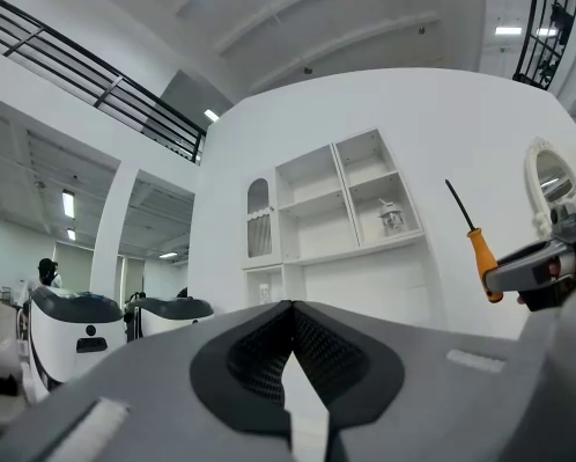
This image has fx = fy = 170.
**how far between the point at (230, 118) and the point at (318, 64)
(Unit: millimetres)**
3010 mm.

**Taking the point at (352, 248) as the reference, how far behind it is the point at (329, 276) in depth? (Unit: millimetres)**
263 mm.

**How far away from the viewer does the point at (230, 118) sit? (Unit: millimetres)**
2100 mm.

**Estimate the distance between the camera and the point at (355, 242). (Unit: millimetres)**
746 mm.

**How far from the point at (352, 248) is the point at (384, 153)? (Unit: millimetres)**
585 mm.

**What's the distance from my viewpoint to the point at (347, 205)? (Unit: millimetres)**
798 mm.

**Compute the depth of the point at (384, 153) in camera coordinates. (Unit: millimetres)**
854 mm.

